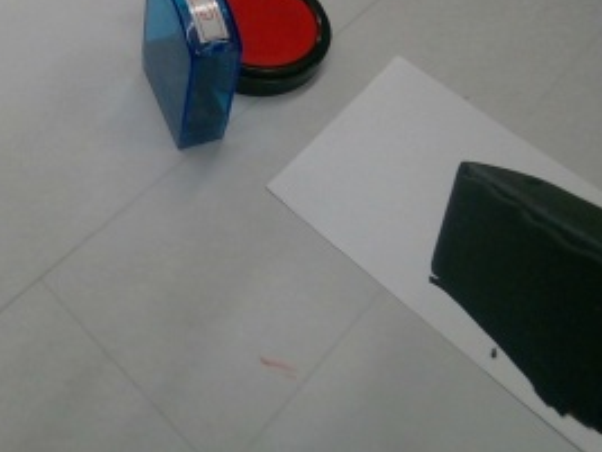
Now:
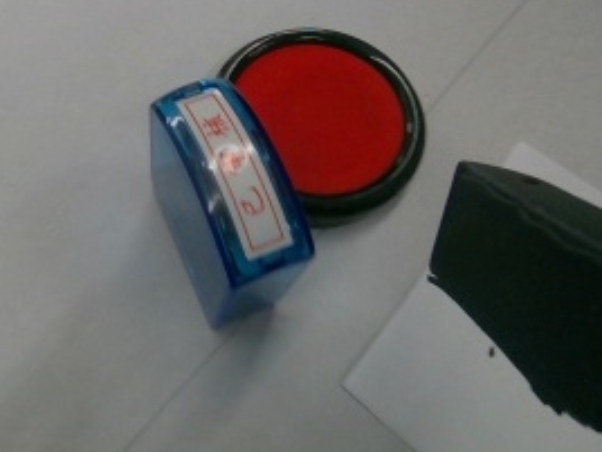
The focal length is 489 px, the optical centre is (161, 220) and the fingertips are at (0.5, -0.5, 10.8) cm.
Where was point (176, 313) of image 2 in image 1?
[153, 139]
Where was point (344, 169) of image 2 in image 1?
[273, 52]
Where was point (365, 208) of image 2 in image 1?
[284, 77]
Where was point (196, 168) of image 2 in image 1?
[181, 11]
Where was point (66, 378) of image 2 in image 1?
[74, 173]
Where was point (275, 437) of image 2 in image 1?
[217, 214]
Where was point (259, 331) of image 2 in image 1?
[211, 154]
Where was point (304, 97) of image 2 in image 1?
[249, 10]
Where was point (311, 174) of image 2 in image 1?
[251, 53]
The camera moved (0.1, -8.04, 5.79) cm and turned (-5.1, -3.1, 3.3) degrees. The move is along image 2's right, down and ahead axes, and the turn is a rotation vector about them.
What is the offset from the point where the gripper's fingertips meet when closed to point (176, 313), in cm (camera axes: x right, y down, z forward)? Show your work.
In image 1: (153, 139)
Lens distortion: small
With the camera's turn undone = (153, 139) rotated by (5.1, 3.1, -3.3) degrees = (174, 93)
Disparity in y = 93 - 313 = -220 px
Pixels from centre = 93 - 220 = -127 px
Depth = (focal length * move down - pixels from centre * move ahead) / disparity = (489 * (-8.04) - (-127) * 5.79) / (-220) = (-3931.56 - (-735.33)) / (-220) = -3196.23 / (-220) = 14.5 cm
Right of the camera = (x - centre x) * depth / focal length = (176 - 161) * 14.5 / 489 = 0.4 cm
Down from the camera = (y - centre y) * depth / focal length = (313 - 220) * 14.5 / 489 = 2.8 cm
Offset = (right, down, depth) - fingertips = (0.4, 2.8, 14.5) - (0.5, -0.5, 10.8) = (-0.1, 3.3, 3.7) cm
Would the fingertips close on that exact spot? no
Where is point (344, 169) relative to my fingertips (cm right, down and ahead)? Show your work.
In image 1: (273, 52)
Lens distortion: small
With the camera's turn undone = (273, 52) rotated by (5.1, 3.1, -3.3) degrees = (294, -8)
Disparity in y = -8 - 169 = -177 px
Pixels from centre = -8 - 220 = -228 px
Depth = (focal length * move down - pixels from centre * move ahead) / disparity = (489 * (-8.04) - (-228) * 5.79) / (-177) = (-3931.56 - (-1320.12)) / (-177) = -2611.44 / (-177) = 14.8 cm
Right of the camera = (x - centre x) * depth / focal length = (344 - 161) * 14.8 / 489 = 5.5 cm
Down from the camera = (y - centre y) * depth / focal length = (169 - 220) * 14.8 / 489 = -1.5 cm
Offset = (right, down, depth) - fingertips = (5.5, -1.5, 14.8) - (0.5, -0.5, 10.8) = (5.0, -1.0, 4.0) cm
Would the fingertips close on that exact spot? no
